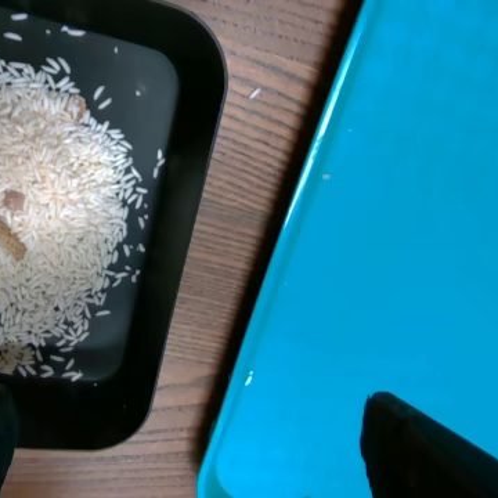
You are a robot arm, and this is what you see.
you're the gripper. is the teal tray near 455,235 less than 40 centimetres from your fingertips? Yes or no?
yes
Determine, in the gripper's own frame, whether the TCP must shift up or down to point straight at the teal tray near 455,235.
down
